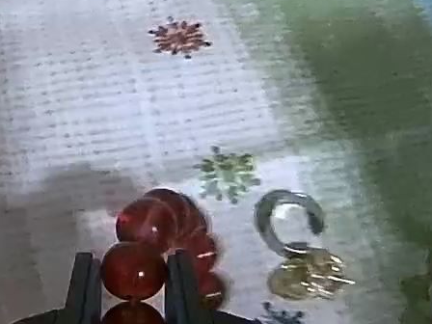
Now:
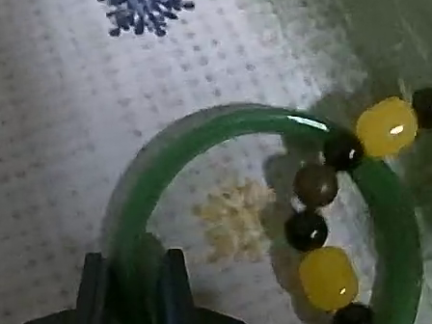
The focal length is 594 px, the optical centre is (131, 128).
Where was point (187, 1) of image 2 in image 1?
out of view
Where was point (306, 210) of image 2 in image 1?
out of view
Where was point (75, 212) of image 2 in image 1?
out of view
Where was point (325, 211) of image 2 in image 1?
out of view
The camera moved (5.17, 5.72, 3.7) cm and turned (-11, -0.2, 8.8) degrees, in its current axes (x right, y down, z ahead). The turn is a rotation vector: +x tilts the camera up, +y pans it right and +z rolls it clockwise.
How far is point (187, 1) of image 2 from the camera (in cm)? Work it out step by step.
In image 1: out of view, so can't triangulate
Estimated depth ≈ 15.0 cm
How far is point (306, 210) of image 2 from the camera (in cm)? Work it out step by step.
In image 1: out of view, so can't triangulate
Estimated depth ≈ 13.1 cm
